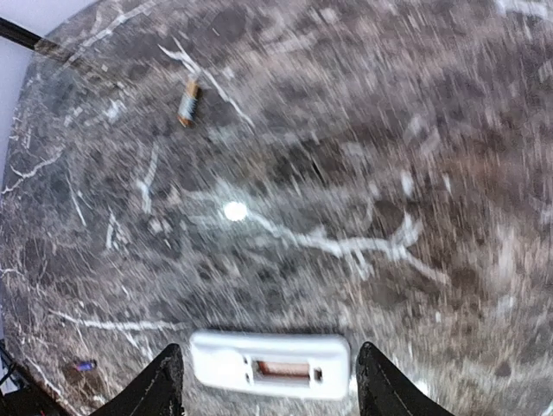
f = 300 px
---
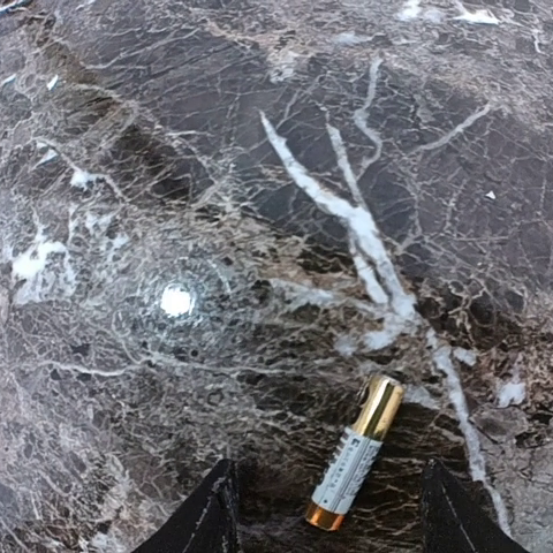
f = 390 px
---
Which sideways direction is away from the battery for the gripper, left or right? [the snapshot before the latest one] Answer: right
